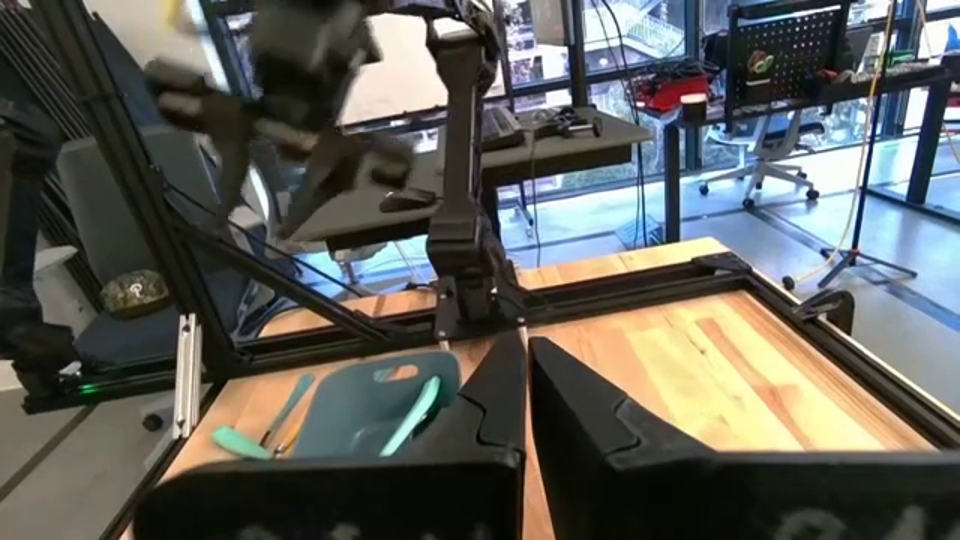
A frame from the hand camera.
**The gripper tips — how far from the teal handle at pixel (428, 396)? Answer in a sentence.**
The teal handle at pixel (428, 396) sits 40.7 cm from the gripper's fingertips.

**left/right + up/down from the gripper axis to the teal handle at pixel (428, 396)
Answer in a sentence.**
The in-plane displacement from the gripper axis to the teal handle at pixel (428, 396) amounts to 7.4 cm to the left and 23.9 cm down.

